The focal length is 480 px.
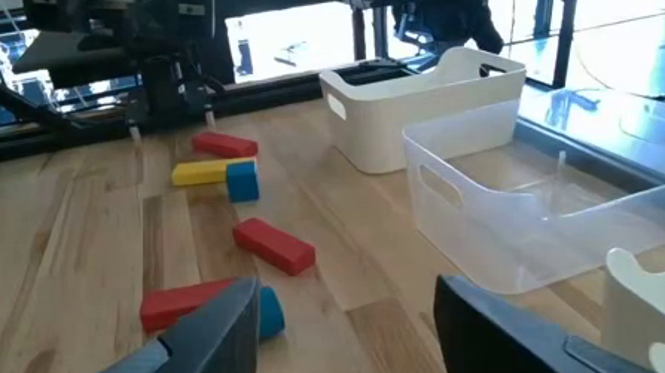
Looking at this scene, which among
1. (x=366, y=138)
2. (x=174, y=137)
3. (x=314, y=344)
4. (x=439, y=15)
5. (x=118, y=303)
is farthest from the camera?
(x=439, y=15)

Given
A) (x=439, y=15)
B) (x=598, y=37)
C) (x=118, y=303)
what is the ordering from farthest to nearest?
(x=598, y=37), (x=439, y=15), (x=118, y=303)

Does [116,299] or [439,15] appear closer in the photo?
[116,299]

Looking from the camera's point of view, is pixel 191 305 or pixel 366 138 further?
pixel 366 138

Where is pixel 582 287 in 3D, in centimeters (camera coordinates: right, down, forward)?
(16.6, 6.8, 32.7)

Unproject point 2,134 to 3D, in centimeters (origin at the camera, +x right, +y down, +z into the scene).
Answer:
(-47.4, -7.5, 66.2)

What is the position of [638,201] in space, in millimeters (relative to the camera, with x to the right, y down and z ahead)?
(197, 10, 321)

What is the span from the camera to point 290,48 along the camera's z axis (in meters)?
2.676

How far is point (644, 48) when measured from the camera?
3.932 meters

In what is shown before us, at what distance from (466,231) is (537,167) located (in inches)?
7.79

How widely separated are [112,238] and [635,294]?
40.3 centimetres

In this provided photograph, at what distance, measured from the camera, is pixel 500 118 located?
518 mm

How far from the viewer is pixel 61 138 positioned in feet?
2.174

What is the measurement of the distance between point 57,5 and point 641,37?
4.760 meters

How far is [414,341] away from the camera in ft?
0.967

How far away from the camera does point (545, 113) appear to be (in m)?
0.548

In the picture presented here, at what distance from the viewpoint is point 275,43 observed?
2.646 metres

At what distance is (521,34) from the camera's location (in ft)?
11.953

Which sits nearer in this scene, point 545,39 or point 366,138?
point 366,138

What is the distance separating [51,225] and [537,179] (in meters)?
0.478

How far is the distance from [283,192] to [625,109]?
311 millimetres

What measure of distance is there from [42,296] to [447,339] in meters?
0.368

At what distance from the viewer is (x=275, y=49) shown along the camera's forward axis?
2.656 metres
